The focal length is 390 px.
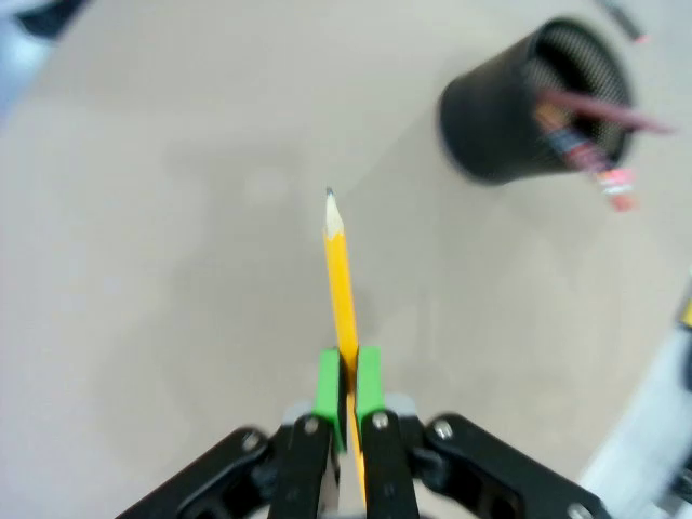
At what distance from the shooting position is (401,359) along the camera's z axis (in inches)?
10.28

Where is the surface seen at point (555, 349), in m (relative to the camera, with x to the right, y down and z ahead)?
(0.173, 0.067, 0.290)

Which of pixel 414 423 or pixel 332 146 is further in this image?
pixel 332 146

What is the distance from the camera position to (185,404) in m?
0.234

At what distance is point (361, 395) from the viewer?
0.121 meters

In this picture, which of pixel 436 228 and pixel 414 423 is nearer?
pixel 414 423

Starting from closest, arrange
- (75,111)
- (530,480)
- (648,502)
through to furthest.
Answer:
(530,480)
(75,111)
(648,502)

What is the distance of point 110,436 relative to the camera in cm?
22.4

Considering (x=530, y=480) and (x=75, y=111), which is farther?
(x=75, y=111)

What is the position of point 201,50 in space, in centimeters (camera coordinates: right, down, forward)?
(-9.1, -13.7, 20.7)

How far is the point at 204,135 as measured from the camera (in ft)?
0.709

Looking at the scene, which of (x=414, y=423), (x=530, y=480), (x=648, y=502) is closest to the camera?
(x=530, y=480)

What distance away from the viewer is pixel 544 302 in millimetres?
281

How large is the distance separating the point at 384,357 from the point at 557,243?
0.530 ft

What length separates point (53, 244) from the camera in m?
0.203

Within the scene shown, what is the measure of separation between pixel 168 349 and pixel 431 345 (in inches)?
6.94

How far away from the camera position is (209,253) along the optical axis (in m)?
0.227

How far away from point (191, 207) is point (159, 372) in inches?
4.26

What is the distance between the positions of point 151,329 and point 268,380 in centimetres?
8.2

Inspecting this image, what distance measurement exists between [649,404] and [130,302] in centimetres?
78.8

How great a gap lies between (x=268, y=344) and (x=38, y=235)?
0.173 meters

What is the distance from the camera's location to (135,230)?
0.215 m

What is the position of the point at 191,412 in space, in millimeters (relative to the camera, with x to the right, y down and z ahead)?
(-103, 95, 236)
